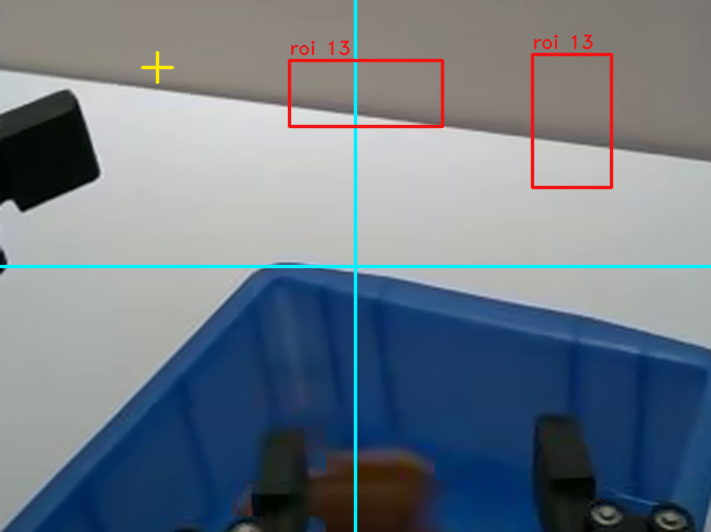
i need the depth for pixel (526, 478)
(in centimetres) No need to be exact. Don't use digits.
thirty-four centimetres
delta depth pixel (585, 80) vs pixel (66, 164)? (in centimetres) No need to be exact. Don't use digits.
thirty-five centimetres
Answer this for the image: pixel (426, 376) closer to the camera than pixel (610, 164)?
yes
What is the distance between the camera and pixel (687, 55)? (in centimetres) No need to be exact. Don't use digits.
forty-nine centimetres
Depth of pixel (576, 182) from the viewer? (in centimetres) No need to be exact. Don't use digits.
fifty-one centimetres
